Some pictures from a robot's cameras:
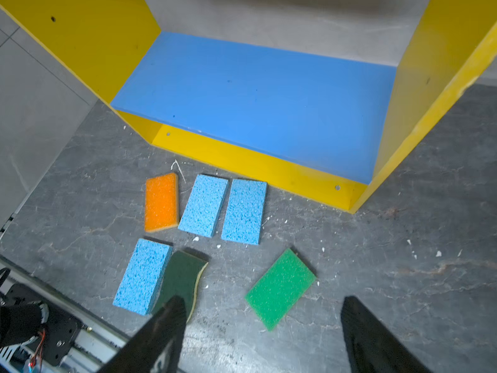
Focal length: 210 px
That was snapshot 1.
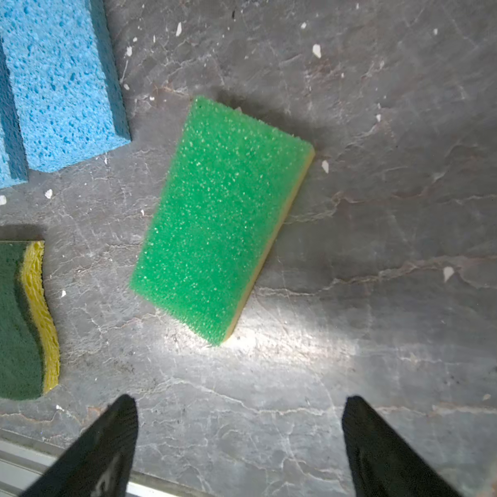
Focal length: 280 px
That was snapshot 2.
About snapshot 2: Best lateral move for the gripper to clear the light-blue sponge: right.
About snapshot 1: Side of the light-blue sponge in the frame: left.
